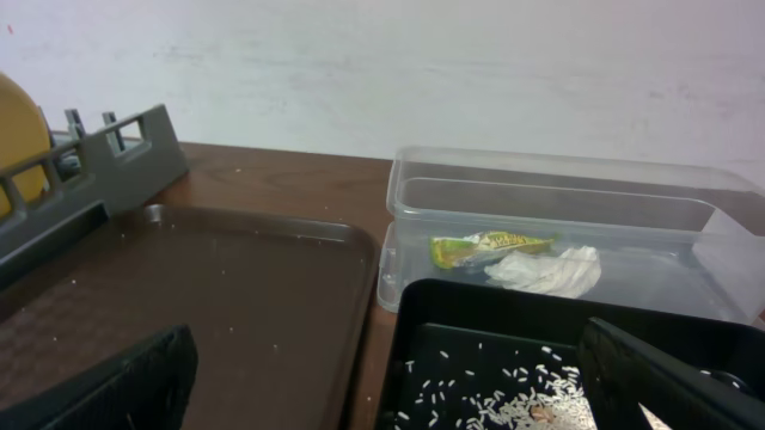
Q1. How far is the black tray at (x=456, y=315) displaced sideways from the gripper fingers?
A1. 6.2 centimeters to the right

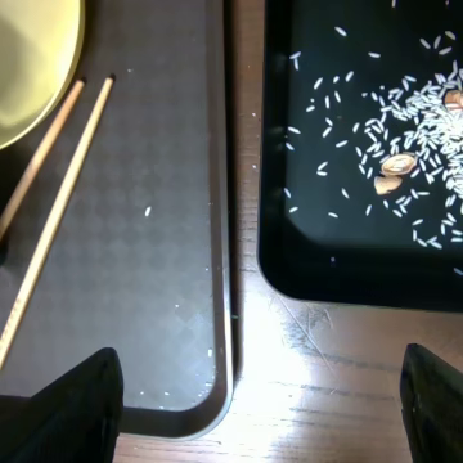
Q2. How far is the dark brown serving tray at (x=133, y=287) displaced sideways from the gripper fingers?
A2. 8.3 centimeters to the left

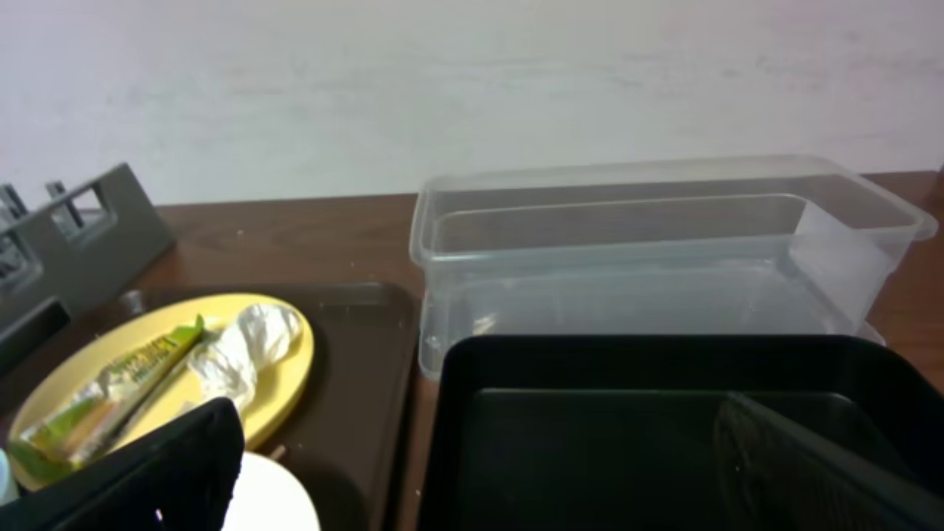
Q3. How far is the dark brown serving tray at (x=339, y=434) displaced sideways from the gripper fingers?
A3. 8.1 centimeters to the left

